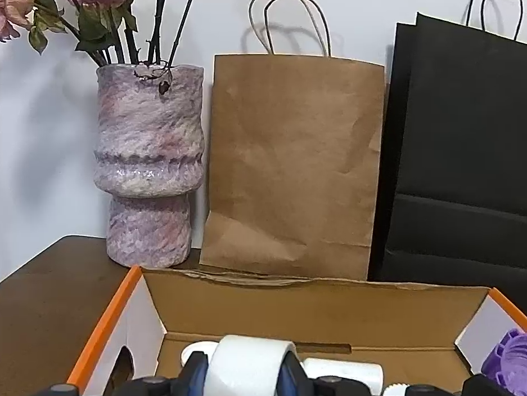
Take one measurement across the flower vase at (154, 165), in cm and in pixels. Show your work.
True span: about 12.6 cm
Edge pixels: (96, 165), (203, 165)
Apparent span = 203 - 96 = 107 px
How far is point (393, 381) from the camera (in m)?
0.331
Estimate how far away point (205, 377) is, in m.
0.123
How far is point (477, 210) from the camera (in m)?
0.420
